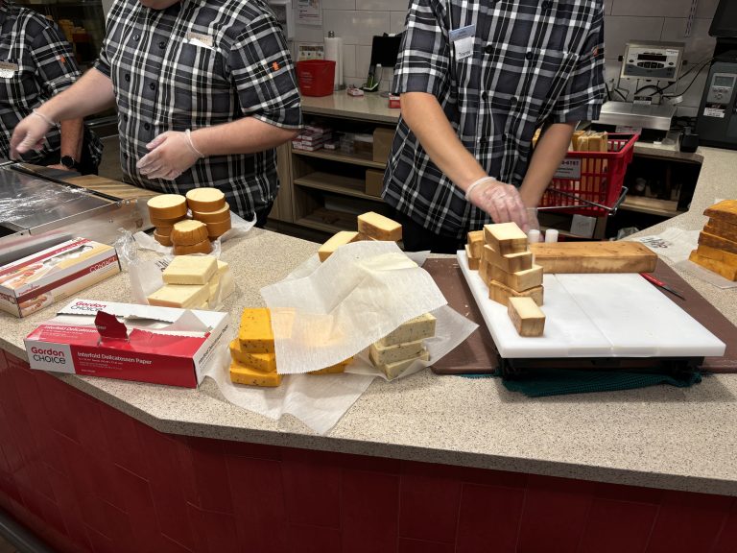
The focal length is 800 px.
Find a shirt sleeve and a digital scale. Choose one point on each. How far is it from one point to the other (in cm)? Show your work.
Shirt sleeve: at (584, 81), depth ≈ 182.4 cm
Digital scale: at (647, 71), depth ≈ 280.9 cm
Gap in the image plane ≈ 55.6 cm
Depth gap = 280.9 - 182.4 = 98.5 cm
Total distance = sqrt(gap in the image plane^2 + depth gap^2) = sqrt(55.6^2 + 98.5^2) = 113.1 cm
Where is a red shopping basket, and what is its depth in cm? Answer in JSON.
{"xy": [591, 180], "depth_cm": 209.5}
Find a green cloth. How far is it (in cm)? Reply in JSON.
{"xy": [591, 380], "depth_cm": 129.8}
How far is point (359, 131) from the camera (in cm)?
356.6
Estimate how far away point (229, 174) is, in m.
2.015
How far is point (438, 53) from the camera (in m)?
1.762
